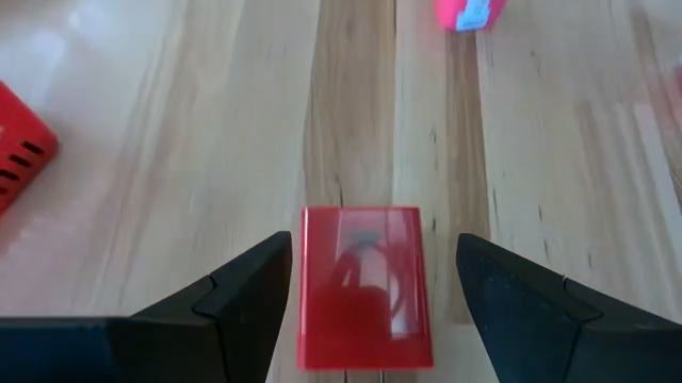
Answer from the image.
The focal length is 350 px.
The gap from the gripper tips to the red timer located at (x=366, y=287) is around 0.7 in.
